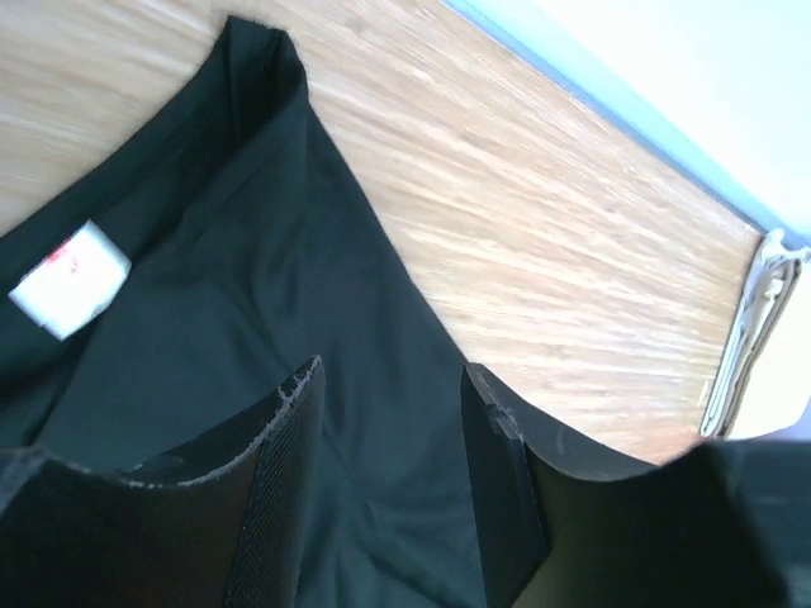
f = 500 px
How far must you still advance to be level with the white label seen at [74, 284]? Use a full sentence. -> Measured along the approach axis, the fingertips are short of the white label seen at [74, 284] by 3.6 centimetres.
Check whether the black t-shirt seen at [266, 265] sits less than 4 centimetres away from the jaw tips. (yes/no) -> No.
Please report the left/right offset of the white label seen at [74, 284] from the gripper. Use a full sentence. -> The arm's lateral step to align the jaws with the white label seen at [74, 284] is 11.3 centimetres to the left.
